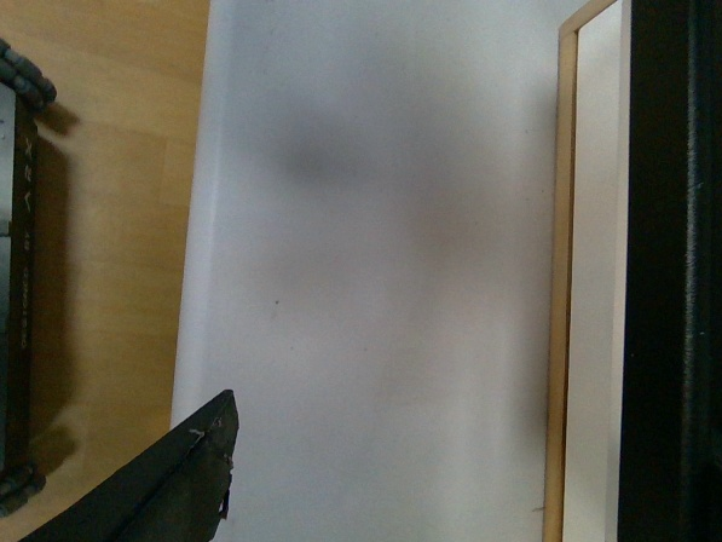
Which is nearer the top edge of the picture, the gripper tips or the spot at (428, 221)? the spot at (428, 221)
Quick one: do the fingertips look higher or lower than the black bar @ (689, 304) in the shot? lower
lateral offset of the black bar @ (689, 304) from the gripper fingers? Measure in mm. right by 45 mm
